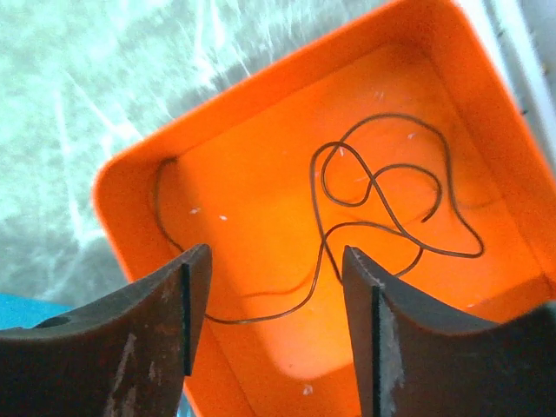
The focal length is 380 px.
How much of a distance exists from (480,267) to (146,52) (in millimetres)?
231

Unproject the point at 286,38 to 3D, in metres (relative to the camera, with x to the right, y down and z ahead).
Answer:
(0.005, -0.098, 0.217)

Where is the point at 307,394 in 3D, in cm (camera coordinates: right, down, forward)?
(1.7, 11.0, 22.1)

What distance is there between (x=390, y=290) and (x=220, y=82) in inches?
6.83

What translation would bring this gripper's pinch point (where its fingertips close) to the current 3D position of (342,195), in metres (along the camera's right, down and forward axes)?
(0.037, -0.025, 0.065)

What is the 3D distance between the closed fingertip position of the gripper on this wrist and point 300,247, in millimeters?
70

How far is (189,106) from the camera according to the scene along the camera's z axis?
0.741 ft

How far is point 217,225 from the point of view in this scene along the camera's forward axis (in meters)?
0.224

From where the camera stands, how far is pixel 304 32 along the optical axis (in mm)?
216

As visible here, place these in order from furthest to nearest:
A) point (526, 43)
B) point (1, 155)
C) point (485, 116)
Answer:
point (1, 155)
point (526, 43)
point (485, 116)

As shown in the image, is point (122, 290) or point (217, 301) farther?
point (217, 301)

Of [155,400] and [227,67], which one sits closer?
[155,400]

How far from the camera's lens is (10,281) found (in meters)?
0.245

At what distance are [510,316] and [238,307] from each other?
0.506 ft

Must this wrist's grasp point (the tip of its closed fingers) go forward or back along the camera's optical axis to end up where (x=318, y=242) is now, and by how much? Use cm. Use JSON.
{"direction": "forward", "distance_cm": 6.8}

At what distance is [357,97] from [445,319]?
0.536 ft

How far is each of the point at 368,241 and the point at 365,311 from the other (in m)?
0.118

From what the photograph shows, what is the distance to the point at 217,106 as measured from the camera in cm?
17.4

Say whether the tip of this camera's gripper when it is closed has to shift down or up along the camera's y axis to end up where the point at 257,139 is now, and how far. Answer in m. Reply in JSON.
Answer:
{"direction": "up", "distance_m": 0.058}

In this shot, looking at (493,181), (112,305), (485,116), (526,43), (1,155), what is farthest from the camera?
(1,155)

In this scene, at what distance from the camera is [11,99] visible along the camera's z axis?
0.240 meters

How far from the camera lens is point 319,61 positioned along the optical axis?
18.0 cm

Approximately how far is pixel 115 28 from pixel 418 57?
0.589ft

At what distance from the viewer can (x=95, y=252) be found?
23.7 centimetres

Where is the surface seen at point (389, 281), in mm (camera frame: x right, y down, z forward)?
(29, 19, 98)

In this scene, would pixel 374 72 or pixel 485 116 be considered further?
pixel 374 72

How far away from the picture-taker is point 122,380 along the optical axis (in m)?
0.071
